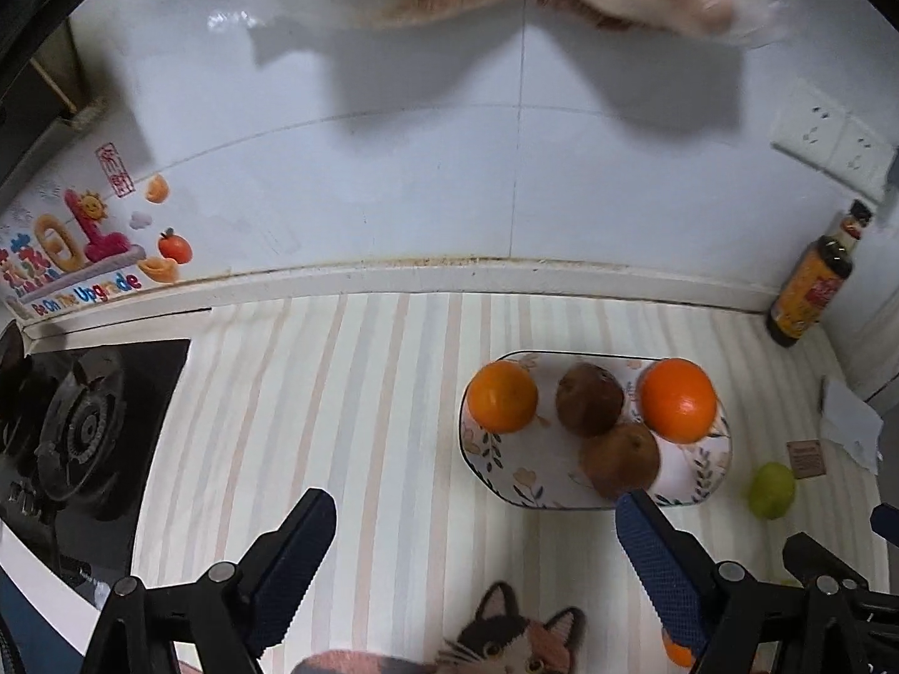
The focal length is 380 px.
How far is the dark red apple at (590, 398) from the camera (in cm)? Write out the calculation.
Actual size ≈ 6.1 cm
Opposite edges: (564, 425), (613, 376)
Apparent size = √((613 - 564)² + (425 - 376)²) = 69 px
Depth = focal length · actual size / apparent size = 380 · 6.1 / 69 = 33.6 cm
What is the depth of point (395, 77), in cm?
23.8
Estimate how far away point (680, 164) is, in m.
0.295
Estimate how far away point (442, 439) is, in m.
0.366
